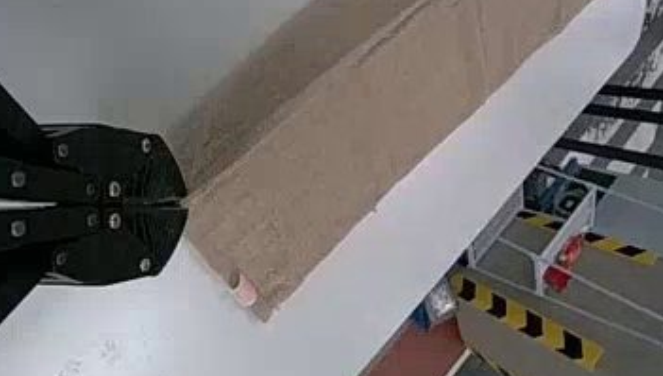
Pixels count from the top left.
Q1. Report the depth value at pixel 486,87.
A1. 521 mm

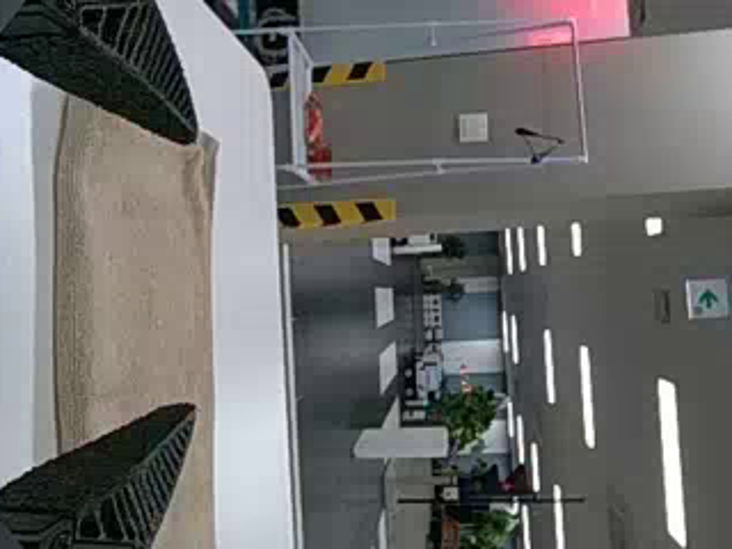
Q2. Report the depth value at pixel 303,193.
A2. 2219 mm

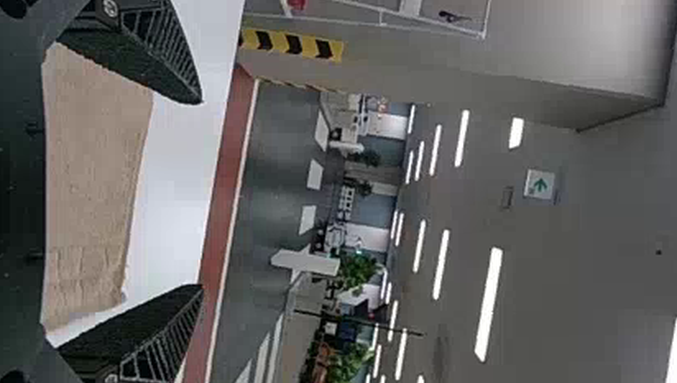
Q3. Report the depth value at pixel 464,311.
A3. 4830 mm

